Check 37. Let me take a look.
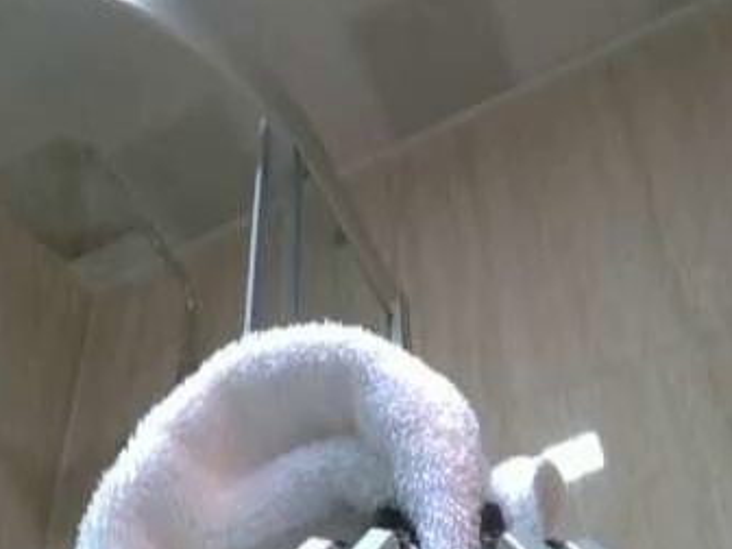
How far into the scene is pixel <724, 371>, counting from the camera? ~108.4 centimetres
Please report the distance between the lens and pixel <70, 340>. ~178.0 centimetres
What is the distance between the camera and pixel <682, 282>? ~118.3 centimetres
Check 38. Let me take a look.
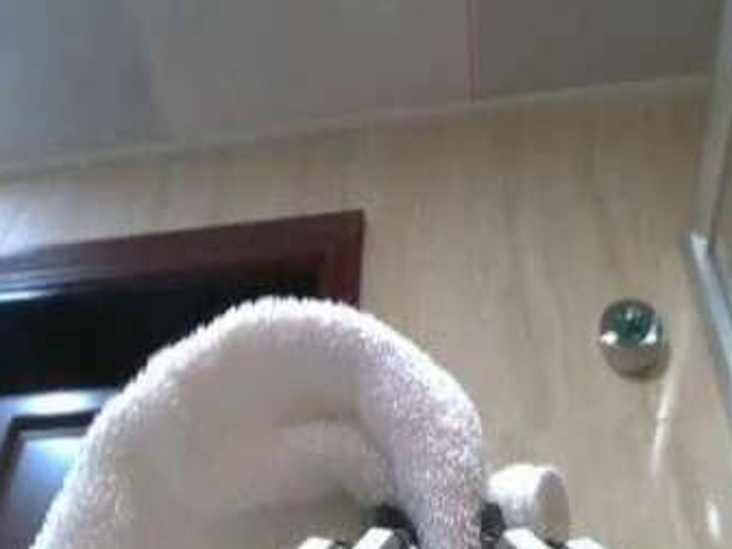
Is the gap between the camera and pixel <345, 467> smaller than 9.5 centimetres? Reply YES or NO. NO
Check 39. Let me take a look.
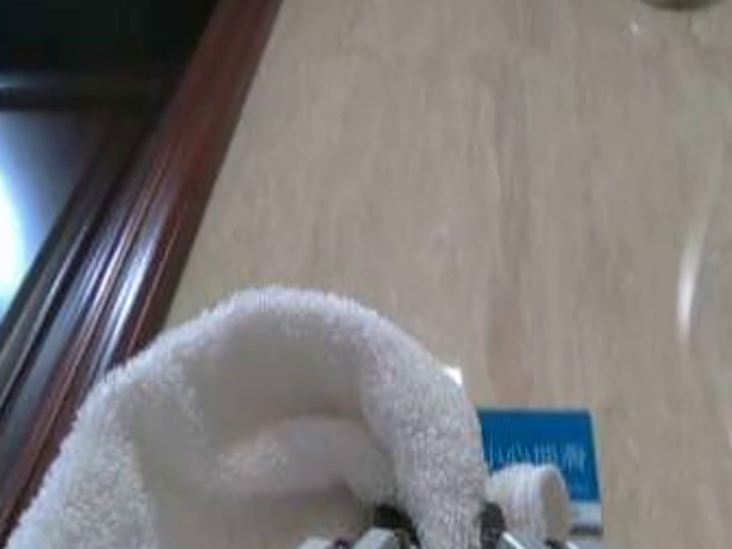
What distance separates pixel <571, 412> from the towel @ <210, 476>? ~25.9 centimetres
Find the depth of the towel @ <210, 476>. ~21.1 centimetres
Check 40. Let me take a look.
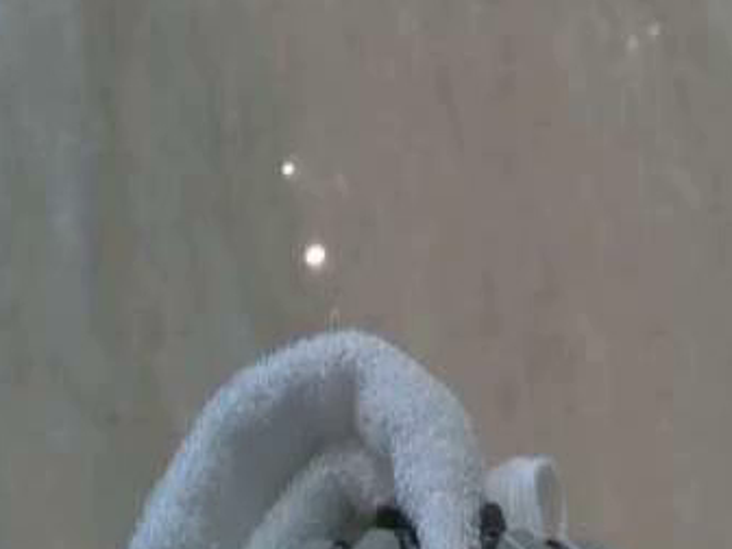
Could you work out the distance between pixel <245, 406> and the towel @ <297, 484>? ~2.3 centimetres
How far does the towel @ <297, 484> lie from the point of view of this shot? ~20.9 centimetres
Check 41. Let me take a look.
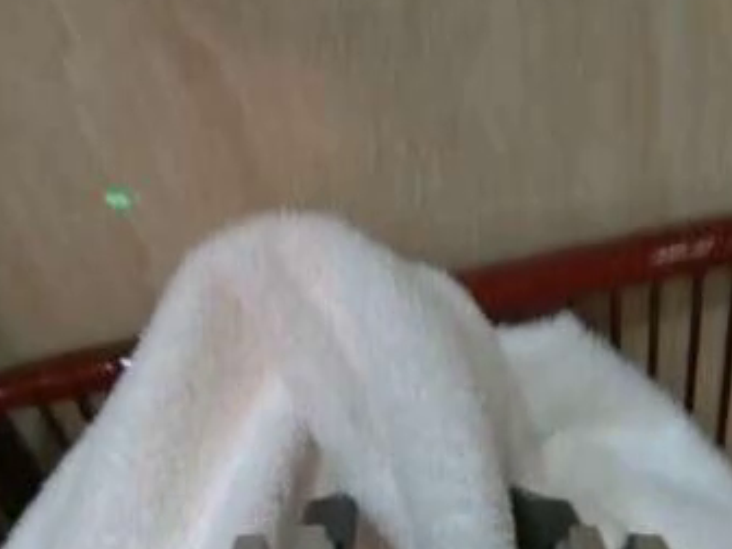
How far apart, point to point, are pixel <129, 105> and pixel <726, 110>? ~22.2 centimetres
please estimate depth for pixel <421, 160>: ~27.4 centimetres
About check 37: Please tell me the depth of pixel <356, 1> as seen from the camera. ~143.8 centimetres
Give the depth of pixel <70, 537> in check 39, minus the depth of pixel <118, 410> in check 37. -148.7 centimetres
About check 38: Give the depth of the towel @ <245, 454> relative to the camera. ~21.4 centimetres
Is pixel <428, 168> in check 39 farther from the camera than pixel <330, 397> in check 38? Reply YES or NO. YES
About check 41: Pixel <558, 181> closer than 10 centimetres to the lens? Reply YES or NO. NO
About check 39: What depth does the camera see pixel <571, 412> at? ~40.9 centimetres
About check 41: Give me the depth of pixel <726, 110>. ~25.3 centimetres
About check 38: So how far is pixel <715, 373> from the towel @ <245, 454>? ~92.5 centimetres
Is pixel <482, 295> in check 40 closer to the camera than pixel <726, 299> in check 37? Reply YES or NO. YES
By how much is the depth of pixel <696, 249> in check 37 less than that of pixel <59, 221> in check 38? 23.7 centimetres
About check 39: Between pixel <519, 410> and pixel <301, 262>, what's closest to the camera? pixel <519, 410>
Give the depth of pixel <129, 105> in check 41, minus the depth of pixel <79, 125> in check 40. -5.0 centimetres
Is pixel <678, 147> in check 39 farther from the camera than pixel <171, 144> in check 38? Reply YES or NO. NO
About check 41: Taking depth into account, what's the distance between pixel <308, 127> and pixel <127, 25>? ~6.9 centimetres
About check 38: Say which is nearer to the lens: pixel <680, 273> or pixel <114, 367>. pixel <680, 273>
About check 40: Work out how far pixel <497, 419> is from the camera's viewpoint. ~28.5 centimetres
